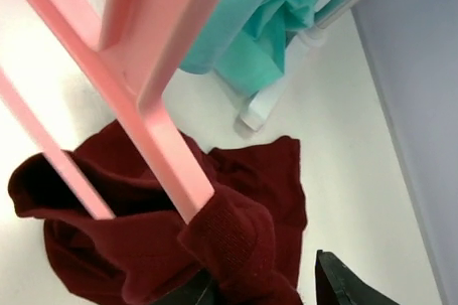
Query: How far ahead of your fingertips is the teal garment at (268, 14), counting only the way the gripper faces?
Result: Approx. 41.6 centimeters.
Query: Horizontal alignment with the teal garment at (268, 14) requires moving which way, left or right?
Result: Left.
